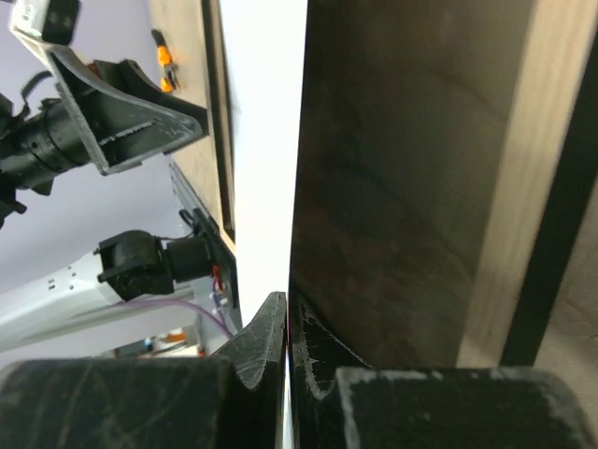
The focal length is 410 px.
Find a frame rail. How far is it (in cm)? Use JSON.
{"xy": [543, 187], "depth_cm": 12.2}
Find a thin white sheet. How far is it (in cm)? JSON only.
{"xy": [263, 140], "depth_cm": 27.7}
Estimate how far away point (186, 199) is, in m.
0.748
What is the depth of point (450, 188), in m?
0.157
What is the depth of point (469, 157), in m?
0.145
